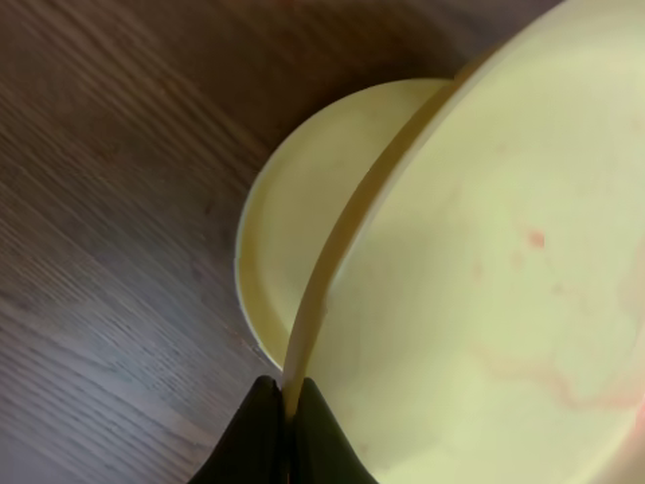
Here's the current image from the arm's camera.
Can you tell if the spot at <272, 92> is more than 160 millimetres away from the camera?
Yep
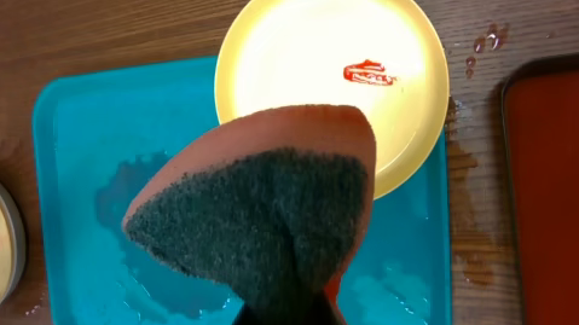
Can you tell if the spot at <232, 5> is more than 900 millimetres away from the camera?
Nope
